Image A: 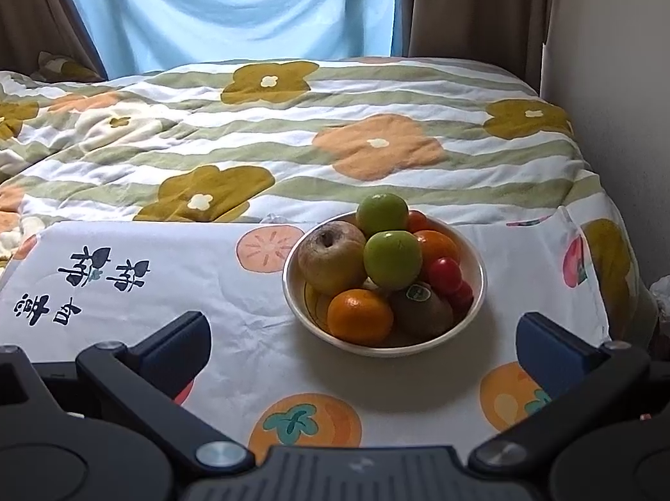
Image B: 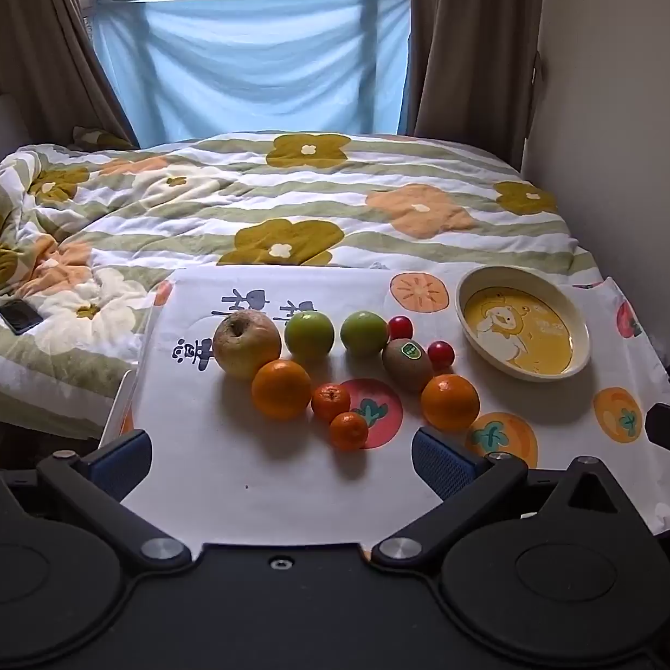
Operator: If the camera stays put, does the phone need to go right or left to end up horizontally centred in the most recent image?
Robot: Right.
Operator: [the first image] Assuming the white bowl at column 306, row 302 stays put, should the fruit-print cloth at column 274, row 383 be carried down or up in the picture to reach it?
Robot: Up.
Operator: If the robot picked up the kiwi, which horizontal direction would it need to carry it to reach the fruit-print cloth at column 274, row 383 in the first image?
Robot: Left.
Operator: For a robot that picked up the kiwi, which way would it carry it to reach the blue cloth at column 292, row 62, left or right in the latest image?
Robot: Left.
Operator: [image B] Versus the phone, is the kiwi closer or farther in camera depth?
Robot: Closer.
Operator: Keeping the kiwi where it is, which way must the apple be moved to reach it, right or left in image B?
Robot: Right.
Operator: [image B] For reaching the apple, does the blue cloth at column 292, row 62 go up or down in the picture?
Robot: Down.
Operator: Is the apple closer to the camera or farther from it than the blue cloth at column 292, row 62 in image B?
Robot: Closer.
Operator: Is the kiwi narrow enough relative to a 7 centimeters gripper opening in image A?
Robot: Yes.
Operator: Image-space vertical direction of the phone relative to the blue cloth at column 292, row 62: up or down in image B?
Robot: Down.
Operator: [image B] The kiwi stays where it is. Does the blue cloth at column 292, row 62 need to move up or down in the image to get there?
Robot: Down.
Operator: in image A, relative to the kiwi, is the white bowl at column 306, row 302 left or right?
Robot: Left.
